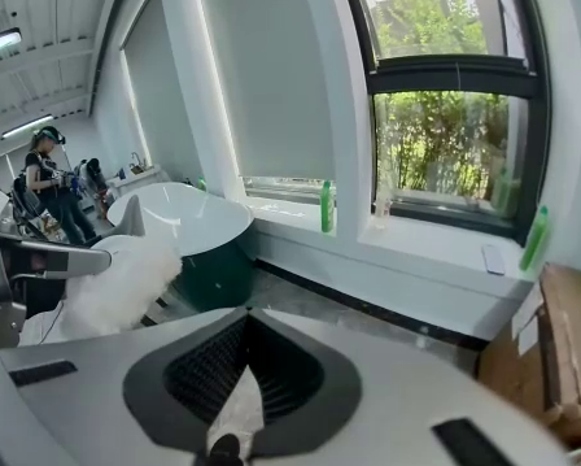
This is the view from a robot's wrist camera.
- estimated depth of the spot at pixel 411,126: 84.7 centimeters
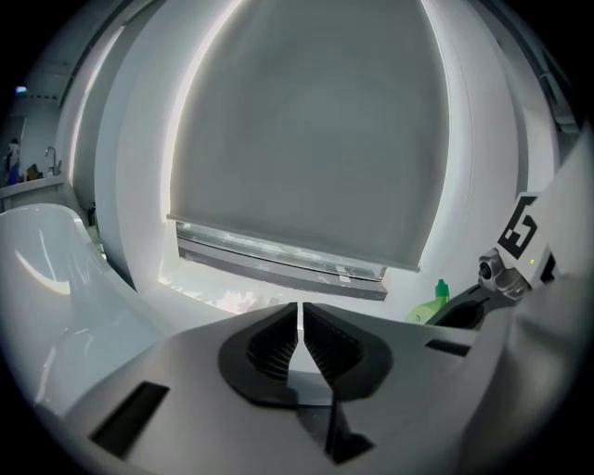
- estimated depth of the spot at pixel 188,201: 32.0 centimeters
